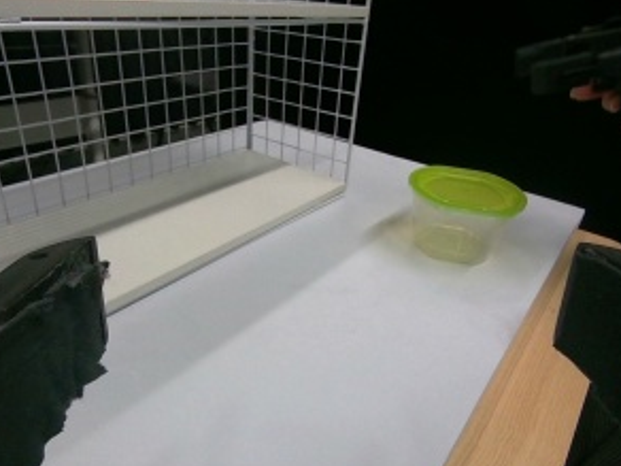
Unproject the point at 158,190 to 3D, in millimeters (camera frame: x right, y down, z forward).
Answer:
(-161, -45, 480)

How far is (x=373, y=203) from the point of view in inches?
21.00

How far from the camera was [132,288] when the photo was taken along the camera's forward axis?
0.332 m

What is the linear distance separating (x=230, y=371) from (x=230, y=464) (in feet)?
0.212

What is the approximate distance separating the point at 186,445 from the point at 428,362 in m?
0.165

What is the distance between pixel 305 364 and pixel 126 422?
112 millimetres

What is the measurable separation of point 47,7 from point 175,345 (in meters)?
0.206

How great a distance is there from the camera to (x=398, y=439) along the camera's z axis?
0.840 ft

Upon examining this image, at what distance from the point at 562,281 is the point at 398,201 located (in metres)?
0.187

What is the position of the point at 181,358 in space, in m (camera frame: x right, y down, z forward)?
(-0.083, 0.081, 0.292)

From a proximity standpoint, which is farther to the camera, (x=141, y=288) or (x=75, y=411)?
(x=141, y=288)

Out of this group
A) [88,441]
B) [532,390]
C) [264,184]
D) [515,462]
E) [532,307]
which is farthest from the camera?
[264,184]

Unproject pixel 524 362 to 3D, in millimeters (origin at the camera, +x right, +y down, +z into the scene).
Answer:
(159, 97, 351)

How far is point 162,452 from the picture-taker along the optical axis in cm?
23.2

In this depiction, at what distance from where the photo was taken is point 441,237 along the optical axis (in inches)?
16.56

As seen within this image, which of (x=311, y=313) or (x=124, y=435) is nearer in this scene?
(x=124, y=435)

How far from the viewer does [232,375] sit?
0.930 feet

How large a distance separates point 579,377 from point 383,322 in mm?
146

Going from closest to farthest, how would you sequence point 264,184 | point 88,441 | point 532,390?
point 88,441, point 532,390, point 264,184

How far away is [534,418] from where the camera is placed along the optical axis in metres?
0.305

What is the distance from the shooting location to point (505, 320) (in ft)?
1.192

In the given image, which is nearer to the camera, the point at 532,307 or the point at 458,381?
the point at 458,381

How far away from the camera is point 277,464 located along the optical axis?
0.768 ft
